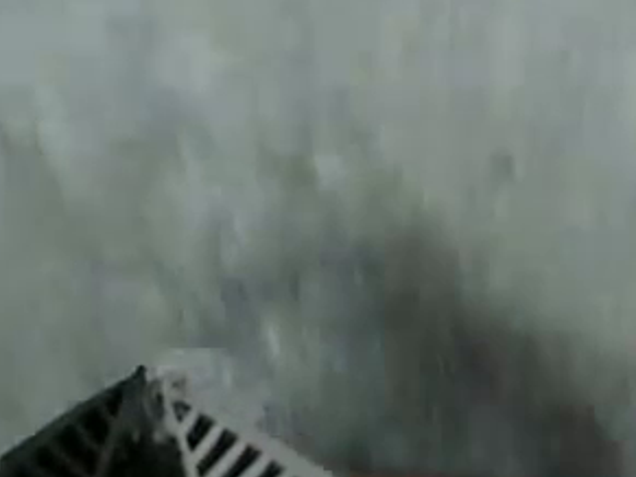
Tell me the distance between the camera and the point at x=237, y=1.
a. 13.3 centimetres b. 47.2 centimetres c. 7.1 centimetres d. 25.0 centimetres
d.
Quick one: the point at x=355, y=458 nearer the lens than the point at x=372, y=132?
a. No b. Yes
b.
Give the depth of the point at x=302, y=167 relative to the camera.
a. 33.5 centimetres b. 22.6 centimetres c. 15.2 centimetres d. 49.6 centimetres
b.
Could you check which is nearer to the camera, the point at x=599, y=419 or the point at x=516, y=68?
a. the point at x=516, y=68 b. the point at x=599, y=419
b.
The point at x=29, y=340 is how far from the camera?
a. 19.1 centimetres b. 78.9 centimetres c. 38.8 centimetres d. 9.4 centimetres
a.
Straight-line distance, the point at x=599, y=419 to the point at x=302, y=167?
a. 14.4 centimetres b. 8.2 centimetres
b.
